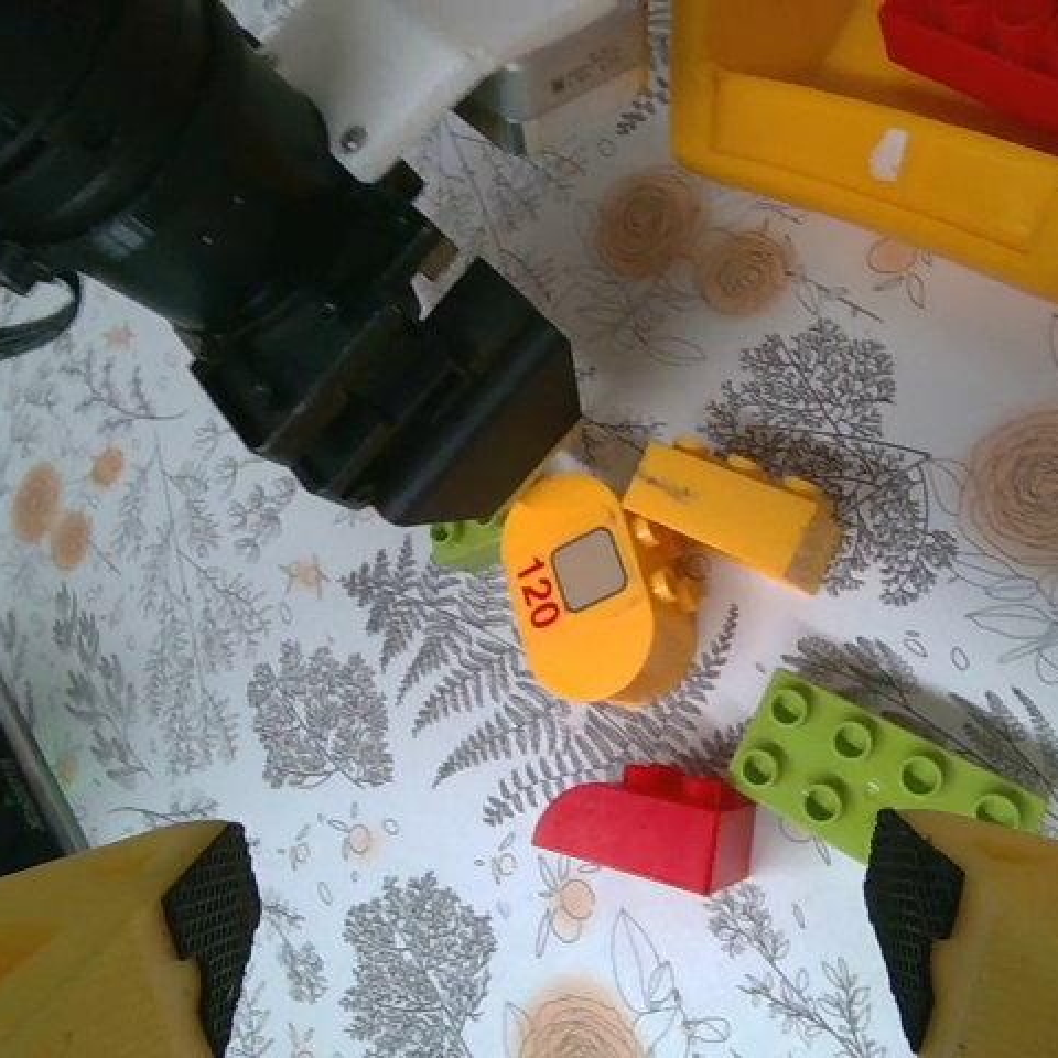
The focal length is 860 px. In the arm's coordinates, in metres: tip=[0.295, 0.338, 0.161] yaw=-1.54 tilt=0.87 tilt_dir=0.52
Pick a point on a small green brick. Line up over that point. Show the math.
Small green brick: pixel (816, 759)
Where the gripper would land: (819, 821)
Gap right in the picture ≈ 0.000 m
Gap up in the picture ≈ 0.013 m
Picture right, in the arm's axes = (cos(yaw), sin(yaw)) = (cos(-1.54), sin(-1.54)) = (0.031, -1.000)
Picture up, in the arm's axes = (-sin(yaw), cos(yaw)) = (1.000, 0.031)
Move = gap right × picture right + gap up × picture up = 0.000 × (0.031, -1.000) + 0.013 × (1.000, 0.031) = (0.013, 0.000) m
Target = tip + move = (0.295, 0.338) + (0.013, 0.000) = (0.308, 0.338) m
Distance to move = √(0.013² + 0.000²) = 0.013 m
Lined up before moving (within 0.02 m)? 0.013 < 0.02, so yes
